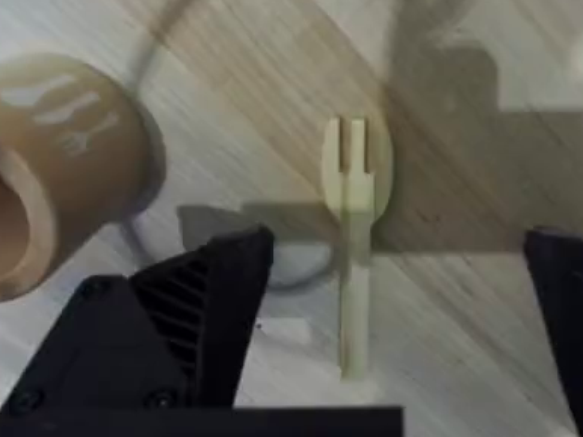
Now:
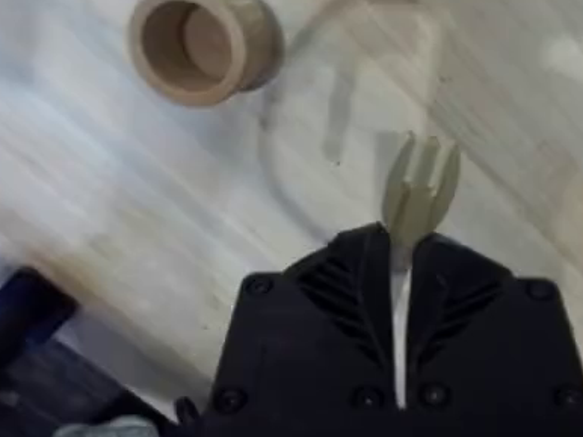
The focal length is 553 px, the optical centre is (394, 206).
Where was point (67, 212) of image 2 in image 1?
out of view
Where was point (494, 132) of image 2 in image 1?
[500, 293]
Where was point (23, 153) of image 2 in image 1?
out of view
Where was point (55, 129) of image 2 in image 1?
out of view
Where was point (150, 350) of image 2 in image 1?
out of view
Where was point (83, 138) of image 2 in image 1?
out of view
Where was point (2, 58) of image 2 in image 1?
out of view
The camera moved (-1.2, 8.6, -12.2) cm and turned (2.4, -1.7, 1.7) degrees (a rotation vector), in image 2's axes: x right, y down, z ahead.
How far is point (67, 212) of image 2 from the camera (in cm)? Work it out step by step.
Match in image 1: out of view, so can't triangulate
Depth ~ 36.6 cm
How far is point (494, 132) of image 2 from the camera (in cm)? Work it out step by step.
Match in image 1: (500, 293)
Lens distortion: small
Corrected for the turn = (500, 293) rotated by (-2.4, 1.7, -1.7) degrees = (521, 314)
Shift in y = 314 - 132 = 182 px
Pixels from centre = 314 - 206 = 108 px
Depth = (focal length * move down - pixels from centre * move ahead) / shift = (553 * 8.6 - 108 * (-12.2)) / 182 = (4755.8 - (-1317.6)) / 182 = 6073.4 / 182 = 33.4 cm
